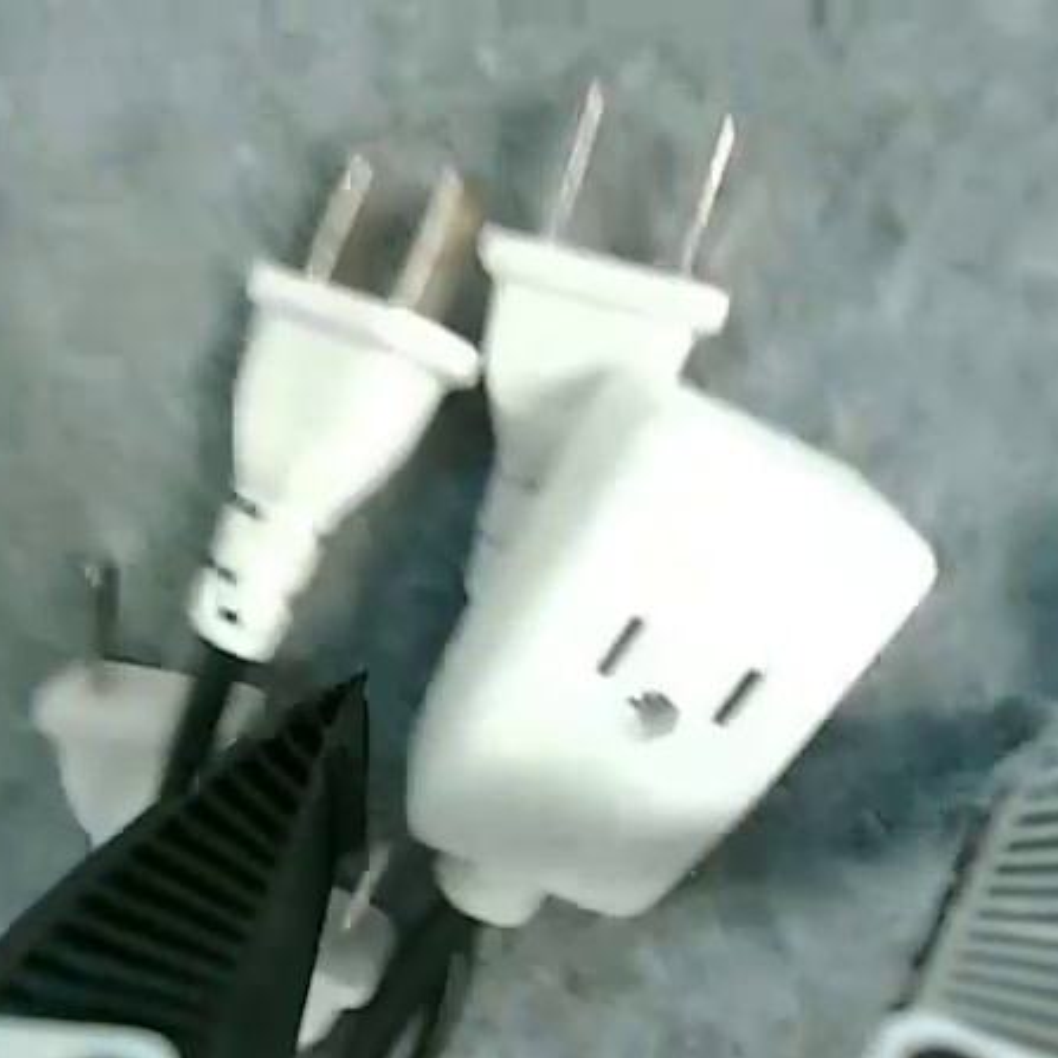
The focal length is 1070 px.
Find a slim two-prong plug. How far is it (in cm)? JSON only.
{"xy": [581, 318], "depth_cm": 10.5}
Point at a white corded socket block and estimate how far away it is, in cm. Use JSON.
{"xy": [701, 578], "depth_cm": 9.6}
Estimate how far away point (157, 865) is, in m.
0.097
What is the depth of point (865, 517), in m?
0.092
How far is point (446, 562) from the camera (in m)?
0.122
